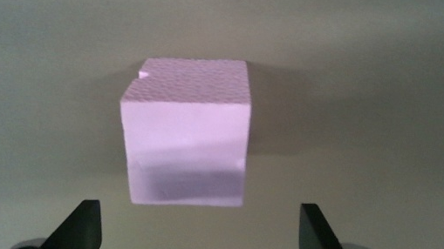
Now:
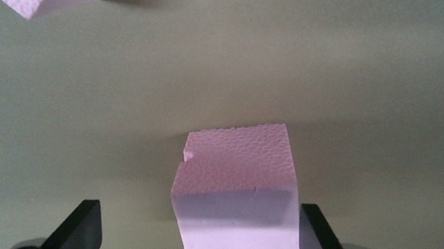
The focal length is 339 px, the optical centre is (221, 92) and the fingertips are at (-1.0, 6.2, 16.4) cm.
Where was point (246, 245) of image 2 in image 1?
[191, 165]
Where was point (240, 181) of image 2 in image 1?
[194, 98]
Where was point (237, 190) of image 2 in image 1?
[190, 105]
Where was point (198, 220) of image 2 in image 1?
[146, 133]
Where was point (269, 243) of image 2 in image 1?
[215, 164]
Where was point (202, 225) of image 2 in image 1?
[149, 138]
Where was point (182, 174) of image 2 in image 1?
[135, 87]
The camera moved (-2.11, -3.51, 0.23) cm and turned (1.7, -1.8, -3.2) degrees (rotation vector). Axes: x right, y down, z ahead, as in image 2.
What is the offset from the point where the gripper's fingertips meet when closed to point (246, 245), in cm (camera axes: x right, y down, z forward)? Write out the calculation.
Match in image 1: (191, 165)
Lens distortion: small
With the camera's turn undone = (191, 165) rotated by (-1.7, 1.8, 3.2) degrees = (197, 174)
Disparity in y = 174 - 245 = -71 px
Pixels from centre = 174 - 92 = 82 px
Depth = (focal length * move down - pixels from centre * move ahead) / disparity = (339 * (-3.51) - 82 * 0.23) / (-71) = (-1189.89 - 18.86) / (-71) = -1208.75 / (-71) = 17.0 cm
Right of the camera = (x - centre x) * depth / focal length = (246 - 221) * 17.0 / 339 = 1.3 cm
Down from the camera = (y - centre y) * depth / focal length = (245 - 92) * 17.0 / 339 = 7.7 cm
Offset = (right, down, depth) - fingertips = (1.3, 7.7, 17.0) - (-1.0, 6.2, 16.4) = (2.3, 1.5, 0.6) cm
Is that point where the fingertips would close? maybe
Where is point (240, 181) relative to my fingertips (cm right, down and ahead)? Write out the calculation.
Match in image 1: (194, 98)
Lens distortion: small
With the camera's turn undone = (194, 98) rotated by (-1.7, 1.8, 3.2) degrees = (204, 107)
Disparity in y = 107 - 181 = -74 px
Pixels from centre = 107 - 92 = 15 px
Depth = (focal length * move down - pixels from centre * move ahead) / disparity = (339 * (-3.51) - 15 * 0.23) / (-74) = (-1189.89 - 3.45) / (-74) = -1193.34 / (-74) = 16.1 cm
Right of the camera = (x - centre x) * depth / focal length = (240 - 221) * 16.1 / 339 = 0.9 cm
Down from the camera = (y - centre y) * depth / focal length = (181 - 92) * 16.1 / 339 = 4.2 cm
Offset = (right, down, depth) - fingertips = (0.9, 4.2, 16.1) - (-1.0, 6.2, 16.4) = (1.9, -2.0, -0.3) cm
Is that point where the fingertips would close? no
